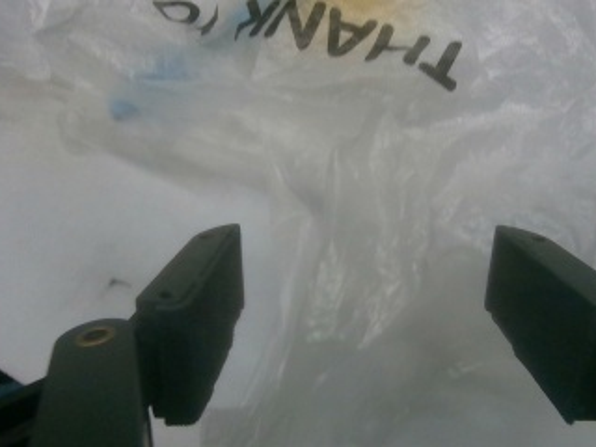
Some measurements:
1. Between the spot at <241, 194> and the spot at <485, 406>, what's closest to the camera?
spot at <485, 406>
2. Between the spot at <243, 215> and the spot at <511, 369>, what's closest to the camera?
spot at <511, 369>
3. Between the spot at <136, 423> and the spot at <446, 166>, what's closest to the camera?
spot at <136, 423>
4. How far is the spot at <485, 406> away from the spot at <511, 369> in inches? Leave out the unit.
0.7
